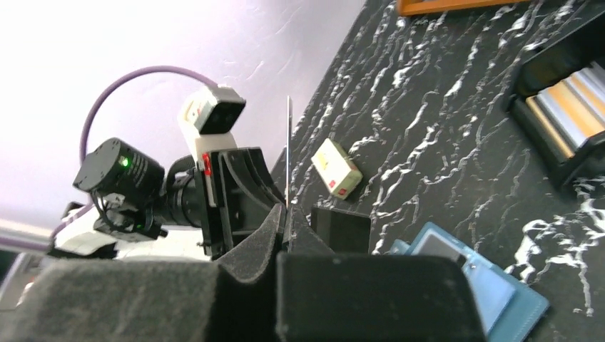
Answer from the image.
How far is it from the fingertips to the blue cover at (511, 306)? Answer: approx 25.3cm
